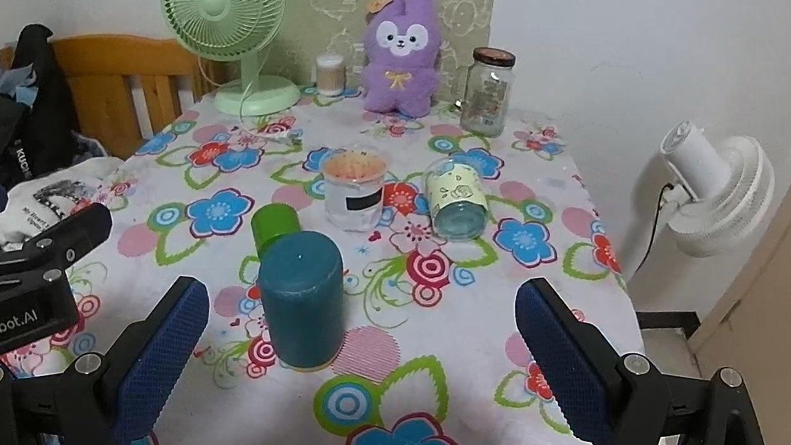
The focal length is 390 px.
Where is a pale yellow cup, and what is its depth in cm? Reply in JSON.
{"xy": [455, 200], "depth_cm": 39.4}
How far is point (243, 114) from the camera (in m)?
0.681
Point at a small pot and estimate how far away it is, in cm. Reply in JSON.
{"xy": [331, 73], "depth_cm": 74.8}
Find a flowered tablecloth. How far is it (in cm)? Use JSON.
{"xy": [427, 373], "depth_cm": 28.7}
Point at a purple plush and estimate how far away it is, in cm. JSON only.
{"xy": [403, 62], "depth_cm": 65.5}
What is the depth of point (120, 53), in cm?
80.7
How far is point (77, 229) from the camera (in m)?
0.130
